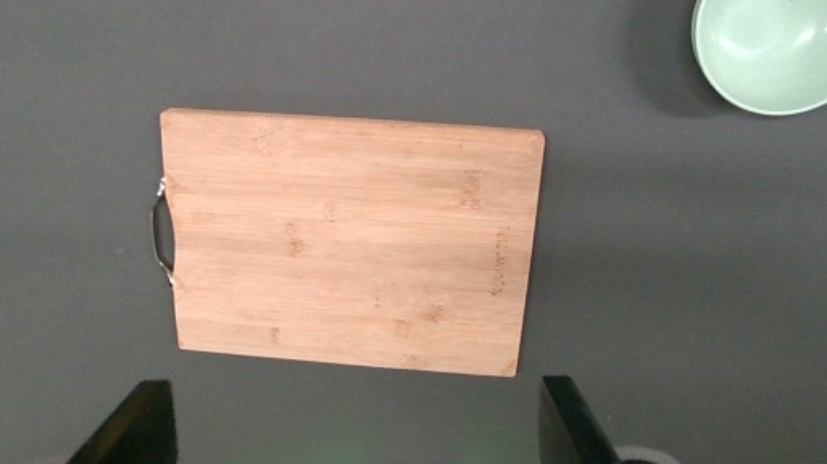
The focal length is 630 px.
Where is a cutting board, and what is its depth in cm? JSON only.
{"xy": [340, 240], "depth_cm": 56.2}
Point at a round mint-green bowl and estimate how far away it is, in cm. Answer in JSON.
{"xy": [797, 10], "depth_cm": 48.2}
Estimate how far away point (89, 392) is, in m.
0.65
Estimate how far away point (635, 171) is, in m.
0.54
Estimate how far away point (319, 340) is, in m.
0.59
